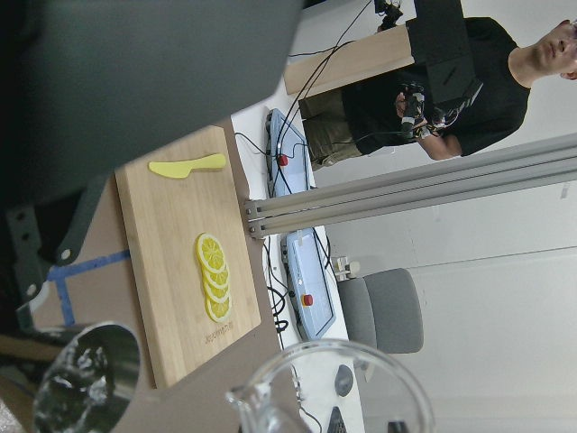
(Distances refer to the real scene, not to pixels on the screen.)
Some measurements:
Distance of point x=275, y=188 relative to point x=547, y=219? 1.9 m.
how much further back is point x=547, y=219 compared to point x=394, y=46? 1.0 m.
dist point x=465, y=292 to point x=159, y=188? 2.3 m.
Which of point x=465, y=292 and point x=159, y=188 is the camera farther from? Point x=465, y=292.
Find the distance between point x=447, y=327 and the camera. 2.5 m.
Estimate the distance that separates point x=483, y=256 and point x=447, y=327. 0.5 m.
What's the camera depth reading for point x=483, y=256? 2.4 m.
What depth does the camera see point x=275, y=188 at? 1.1 m.
